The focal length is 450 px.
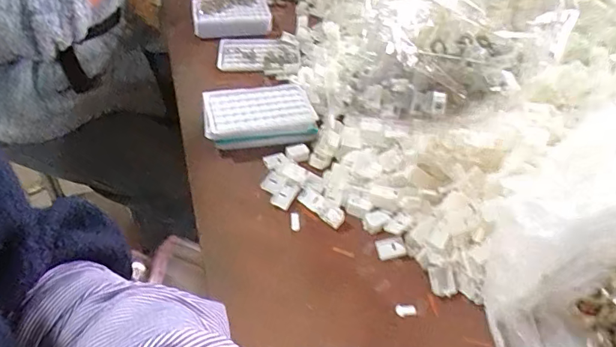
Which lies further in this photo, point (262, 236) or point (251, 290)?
point (262, 236)

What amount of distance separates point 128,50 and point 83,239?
743mm

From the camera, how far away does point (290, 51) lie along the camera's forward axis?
0.758 meters

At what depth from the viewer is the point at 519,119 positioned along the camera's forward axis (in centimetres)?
44.2

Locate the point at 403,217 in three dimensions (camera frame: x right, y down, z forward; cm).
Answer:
(9.6, 4.5, 45.4)

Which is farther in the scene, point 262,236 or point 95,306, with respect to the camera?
point 262,236

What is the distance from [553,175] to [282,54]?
478mm

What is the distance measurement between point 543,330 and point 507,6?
488mm

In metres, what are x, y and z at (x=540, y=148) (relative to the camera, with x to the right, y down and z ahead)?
(0.216, -0.023, 0.417)

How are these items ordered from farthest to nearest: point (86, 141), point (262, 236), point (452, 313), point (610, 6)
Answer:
point (86, 141) → point (610, 6) → point (262, 236) → point (452, 313)

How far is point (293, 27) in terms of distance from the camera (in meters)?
0.789

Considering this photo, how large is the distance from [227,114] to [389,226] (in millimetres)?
246

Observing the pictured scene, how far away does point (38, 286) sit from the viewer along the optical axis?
1.000 ft

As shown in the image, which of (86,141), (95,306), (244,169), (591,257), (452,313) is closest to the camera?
(95,306)

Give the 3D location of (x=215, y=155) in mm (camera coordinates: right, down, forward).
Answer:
(-116, -23, 560)

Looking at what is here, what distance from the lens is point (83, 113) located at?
0.871m

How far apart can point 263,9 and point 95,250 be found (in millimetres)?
611

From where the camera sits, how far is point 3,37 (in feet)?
2.170

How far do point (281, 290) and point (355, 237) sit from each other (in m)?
0.097

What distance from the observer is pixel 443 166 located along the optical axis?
456 mm

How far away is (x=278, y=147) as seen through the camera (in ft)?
1.841

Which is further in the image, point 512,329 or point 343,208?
point 343,208

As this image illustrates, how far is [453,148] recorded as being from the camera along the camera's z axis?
17.87 inches
